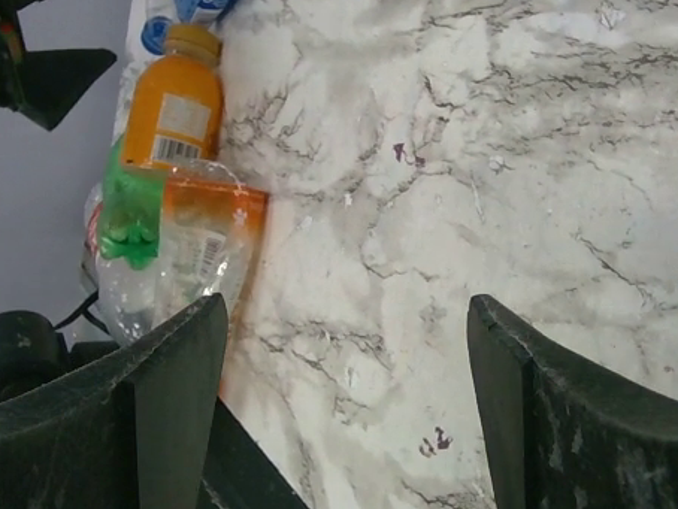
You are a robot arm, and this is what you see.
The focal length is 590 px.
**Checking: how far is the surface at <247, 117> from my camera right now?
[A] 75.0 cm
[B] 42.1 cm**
B

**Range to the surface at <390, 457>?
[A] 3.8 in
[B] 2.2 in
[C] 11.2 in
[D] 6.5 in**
C

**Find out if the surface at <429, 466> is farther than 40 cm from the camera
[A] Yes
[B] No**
B

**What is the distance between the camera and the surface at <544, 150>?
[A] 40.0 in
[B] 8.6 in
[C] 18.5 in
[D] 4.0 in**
B

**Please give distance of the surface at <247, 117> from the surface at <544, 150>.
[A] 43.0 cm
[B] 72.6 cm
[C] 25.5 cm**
C

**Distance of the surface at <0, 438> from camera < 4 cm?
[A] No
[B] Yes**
A

